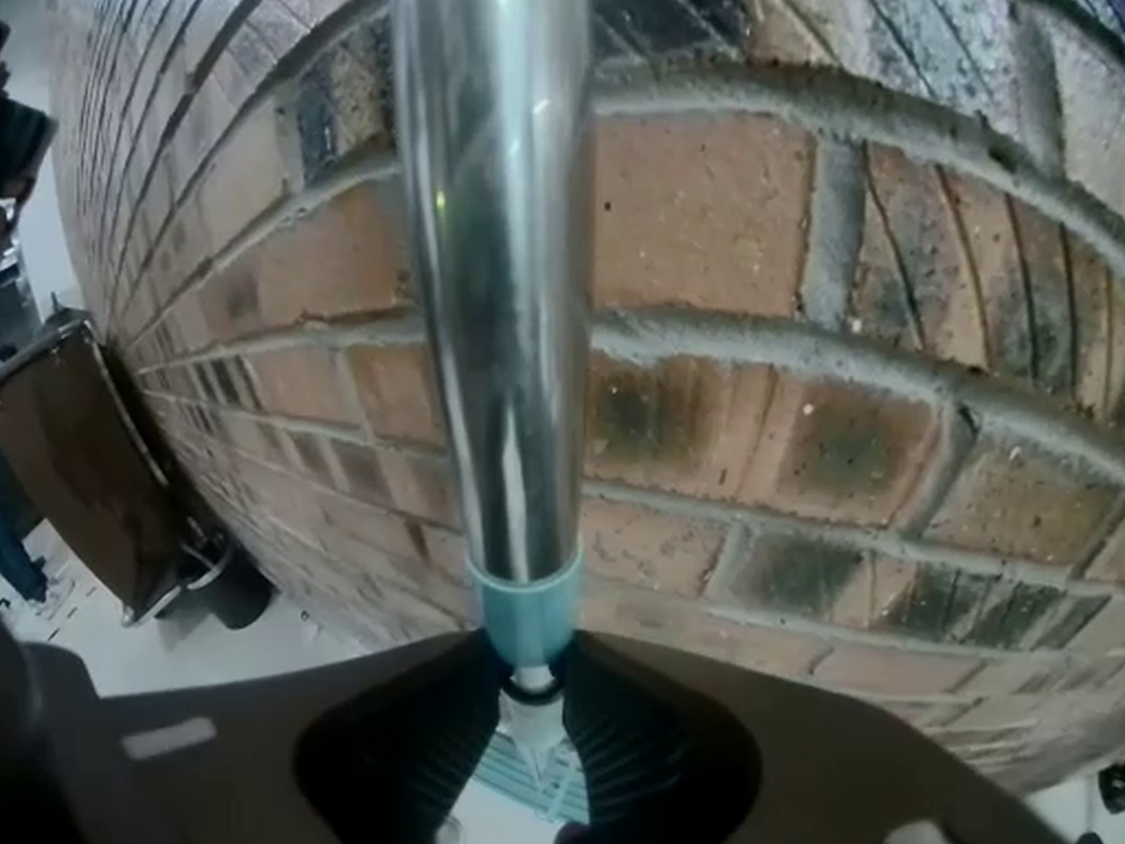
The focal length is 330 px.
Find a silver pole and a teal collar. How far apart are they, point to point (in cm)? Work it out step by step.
Silver pole: at (491, 405), depth ≈ 5.8 cm
Teal collar: at (524, 609), depth ≈ 8.1 cm
Offset across the image ≈ 4.7 cm
Depth offset = 8.1 − 5.8 = 2.3 cm
Distance = √(offset across the image² + depth offset²) = √(4.7² + 2.3²) = 5.2 cm
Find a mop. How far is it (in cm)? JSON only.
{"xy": [491, 183], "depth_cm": 4.0}
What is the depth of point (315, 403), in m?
0.180
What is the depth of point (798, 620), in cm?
12.5
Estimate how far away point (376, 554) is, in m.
0.280
